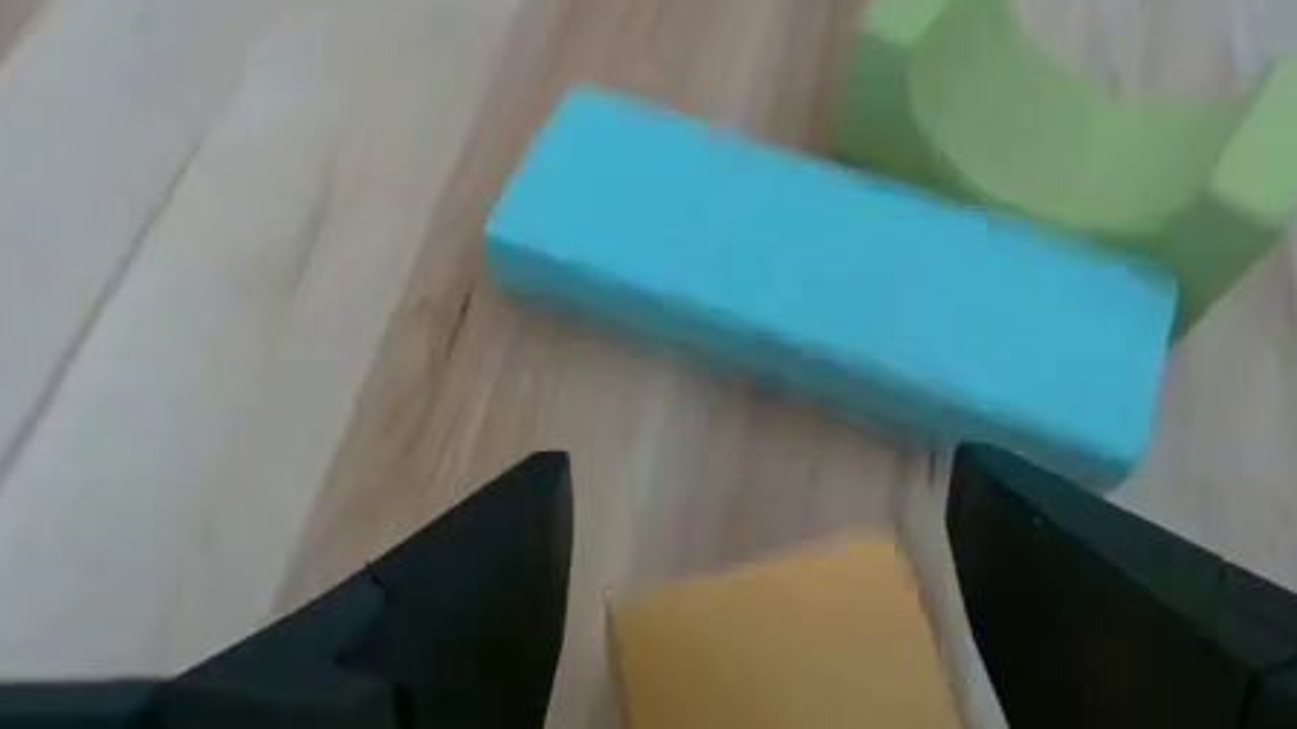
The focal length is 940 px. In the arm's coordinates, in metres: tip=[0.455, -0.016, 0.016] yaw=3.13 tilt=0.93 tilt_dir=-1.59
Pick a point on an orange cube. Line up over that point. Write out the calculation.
Orange cube: at (791, 681)
Where the gripper would land: (760, 528)
Offset right in the image ≈ -0.001 m
Offset up in the image ≈ -0.025 m
Image right, in the arm's axes = (cos(yaw), sin(yaw)) = (cos(3.13), sin(3.13)) = (-1.000, 0.012)
Image up, in the arm's axes = (-sin(yaw), cos(yaw)) = (-0.012, -1.000)
Move = offset right * image right + offset up * image up = -0.001 * (-1.000, 0.012) + (-0.025) * (-0.012, -1.000) = (0.001, 0.025) m
Goal = tip + move = (0.455, -0.016) + (0.001, 0.025) = (0.456, 0.009) m
Distance to move = sqrt(0.001^2 + 0.025^2) = 0.025 m
Lined up before moving (within 0.02 m)? 0.025 >= 0.02, so no
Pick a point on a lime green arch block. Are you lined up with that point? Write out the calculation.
Lime green arch block: at (1084, 108)
Where the gripper would land: (760, 528)
Offset right in the image ≈ 0.053 m
Offset up in the image ≈ 0.067 m
Image right, in the arm's axes = (cos(yaw), sin(yaw)) = (cos(3.13), sin(3.13)) = (-1.000, 0.012)
Image up, in the arm's axes = (-sin(yaw), cos(yaw)) = (-0.012, -1.000)
Move = offset right * image right + offset up * image up = 0.053 * (-1.000, 0.012) + 0.067 * (-0.012, -1.000) = (-0.054, -0.066) m
Goal = tip + move = (0.455, -0.016) + (-0.054, -0.066) = (0.401, -0.082) m
Distance to move = sqrt((-0.054)^2 + (-0.066)^2) = 0.085 m
Lined up (within 0.02 m)? 0.085 >= 0.02, so no
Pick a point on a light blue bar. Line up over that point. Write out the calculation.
Light blue bar: at (838, 296)
Where the gripper would land: (760, 528)
Offset right in the image ≈ 0.010 m
Offset up in the image ≈ 0.025 m
Image right, in the arm's axes = (cos(yaw), sin(yaw)) = (cos(3.13), sin(3.13)) = (-1.000, 0.012)
Image up, in the arm's axes = (-sin(yaw), cos(yaw)) = (-0.012, -1.000)
Move = offset right * image right + offset up * image up = 0.010 * (-1.000, 0.012) + 0.025 * (-0.012, -1.000) = (-0.010, -0.025) m
Goal = tip + move = (0.455, -0.016) + (-0.010, -0.025) = (0.445, -0.041) m
Distance to move = sqrt((-0.010)^2 + (-0.025)^2) = 0.027 m
Lined up before moving (within 0.02 m)? 0.027 >= 0.02, so no
